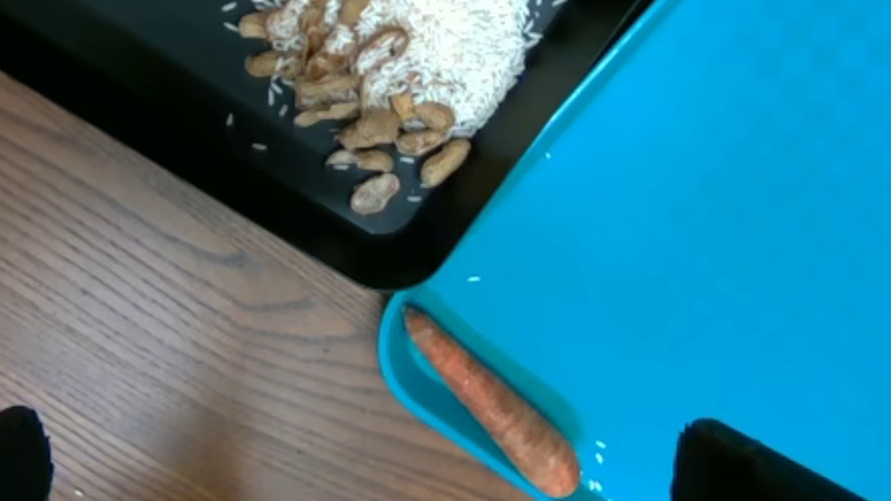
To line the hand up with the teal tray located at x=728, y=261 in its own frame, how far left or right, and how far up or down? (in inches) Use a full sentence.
It's 6.8 inches right and 3.4 inches down in the gripper's frame.
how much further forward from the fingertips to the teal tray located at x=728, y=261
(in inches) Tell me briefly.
Approximately 7.9 inches.
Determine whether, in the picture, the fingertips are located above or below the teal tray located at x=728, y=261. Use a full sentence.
In the picture, the fingertips are below the teal tray located at x=728, y=261.
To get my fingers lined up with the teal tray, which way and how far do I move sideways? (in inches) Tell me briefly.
It's 6.8 inches right.
